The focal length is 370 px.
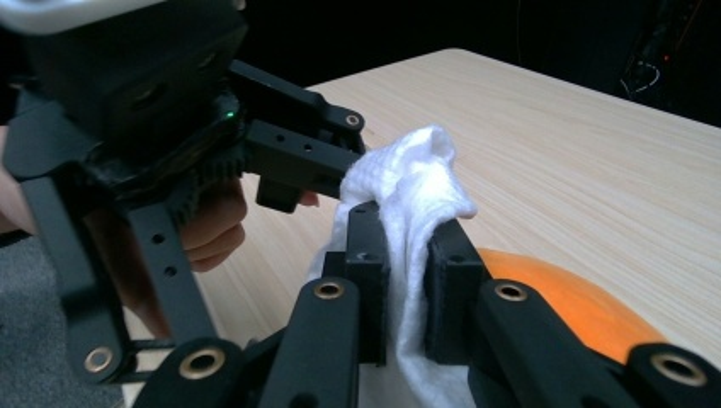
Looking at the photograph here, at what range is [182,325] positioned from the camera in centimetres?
9.2

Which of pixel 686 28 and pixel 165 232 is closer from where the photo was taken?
pixel 165 232

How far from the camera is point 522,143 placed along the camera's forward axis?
39.7 centimetres

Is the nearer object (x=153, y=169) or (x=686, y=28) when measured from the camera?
(x=153, y=169)

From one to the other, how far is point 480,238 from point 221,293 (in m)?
0.195

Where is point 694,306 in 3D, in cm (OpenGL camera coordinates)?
(21.3, -6.6, -23.4)

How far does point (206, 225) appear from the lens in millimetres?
159

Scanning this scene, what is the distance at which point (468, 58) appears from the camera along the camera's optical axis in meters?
0.617

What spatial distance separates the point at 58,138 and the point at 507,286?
0.400 feet

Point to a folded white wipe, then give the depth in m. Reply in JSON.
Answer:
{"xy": [417, 179], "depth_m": 0.076}

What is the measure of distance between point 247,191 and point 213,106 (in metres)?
0.227

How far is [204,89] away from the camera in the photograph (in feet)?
0.404

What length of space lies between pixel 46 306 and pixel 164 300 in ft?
4.361

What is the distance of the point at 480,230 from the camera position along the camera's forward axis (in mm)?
295

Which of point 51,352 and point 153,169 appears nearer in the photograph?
point 153,169

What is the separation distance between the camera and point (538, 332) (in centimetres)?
5.6

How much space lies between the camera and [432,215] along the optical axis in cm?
7.2

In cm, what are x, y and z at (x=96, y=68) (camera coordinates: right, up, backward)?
(-6.2, 3.2, -8.6)

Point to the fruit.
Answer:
(562,298)
